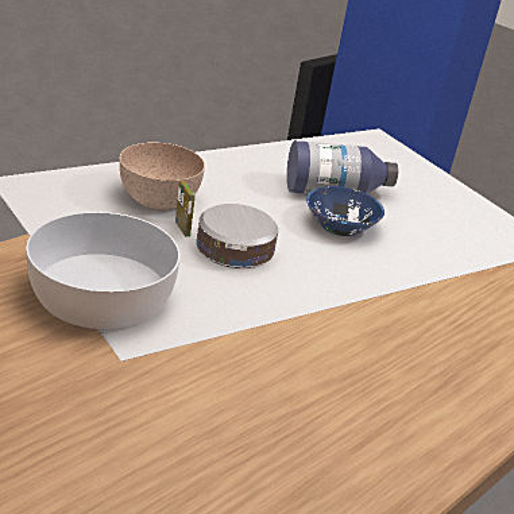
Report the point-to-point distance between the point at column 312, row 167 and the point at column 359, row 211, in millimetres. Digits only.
76
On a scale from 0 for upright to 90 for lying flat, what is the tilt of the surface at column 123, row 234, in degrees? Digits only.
7
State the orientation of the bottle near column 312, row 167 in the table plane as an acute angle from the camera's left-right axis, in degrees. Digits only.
7
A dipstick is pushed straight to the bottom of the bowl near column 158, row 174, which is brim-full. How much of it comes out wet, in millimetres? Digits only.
46
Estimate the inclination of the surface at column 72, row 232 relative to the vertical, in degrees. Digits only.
6
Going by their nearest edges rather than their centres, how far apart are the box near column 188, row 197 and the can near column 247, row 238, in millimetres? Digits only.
9
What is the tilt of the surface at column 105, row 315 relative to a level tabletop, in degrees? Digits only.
78
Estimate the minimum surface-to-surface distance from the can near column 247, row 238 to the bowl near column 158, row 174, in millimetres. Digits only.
40
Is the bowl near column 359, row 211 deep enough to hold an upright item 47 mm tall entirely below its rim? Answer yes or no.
No
